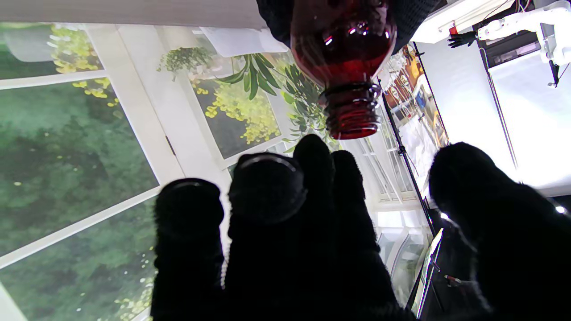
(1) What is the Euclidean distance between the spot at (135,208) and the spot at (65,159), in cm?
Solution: About 11.8 centimetres, straight-line.
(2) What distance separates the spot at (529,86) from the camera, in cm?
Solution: Roughly 294.8 centimetres.
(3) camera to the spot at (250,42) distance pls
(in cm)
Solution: Roughly 64.6 centimetres from the viewpoint.
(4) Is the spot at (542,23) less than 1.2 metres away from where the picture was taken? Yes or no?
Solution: No.
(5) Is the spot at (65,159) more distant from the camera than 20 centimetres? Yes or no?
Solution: Yes.
